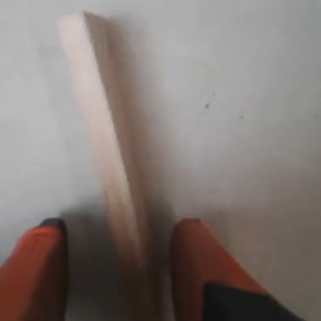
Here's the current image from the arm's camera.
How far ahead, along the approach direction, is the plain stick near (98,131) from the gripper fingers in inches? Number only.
0.2
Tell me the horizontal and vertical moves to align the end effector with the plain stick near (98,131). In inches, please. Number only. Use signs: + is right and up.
-0.2, 1.2
